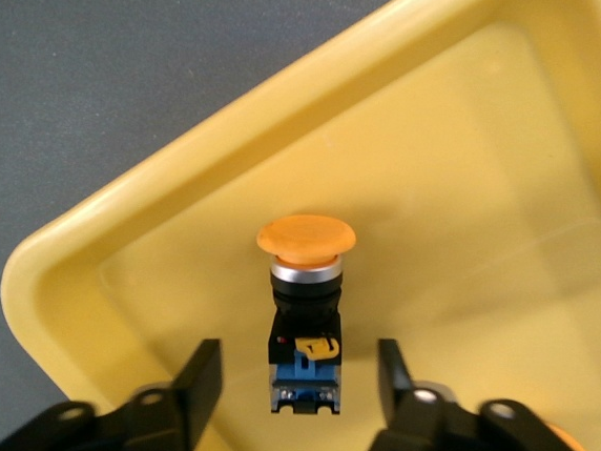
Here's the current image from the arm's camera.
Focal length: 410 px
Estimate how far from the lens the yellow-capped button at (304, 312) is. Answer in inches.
About 6.1 in

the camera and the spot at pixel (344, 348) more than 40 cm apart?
Nope

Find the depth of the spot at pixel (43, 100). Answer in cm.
About 17.8 cm

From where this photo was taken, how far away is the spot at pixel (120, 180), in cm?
About 15.6 cm

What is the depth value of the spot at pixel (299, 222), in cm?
About 16.7 cm

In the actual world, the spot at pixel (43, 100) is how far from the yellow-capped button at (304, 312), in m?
About 0.144 m

